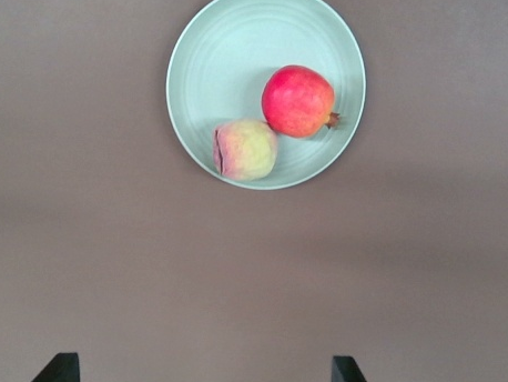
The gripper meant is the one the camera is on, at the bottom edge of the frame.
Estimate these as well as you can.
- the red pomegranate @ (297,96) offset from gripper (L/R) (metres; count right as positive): +0.074
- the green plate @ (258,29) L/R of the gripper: right
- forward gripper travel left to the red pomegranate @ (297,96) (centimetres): 28.9
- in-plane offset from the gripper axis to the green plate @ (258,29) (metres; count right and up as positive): +0.038, +0.225
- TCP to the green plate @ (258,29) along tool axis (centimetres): 35.1
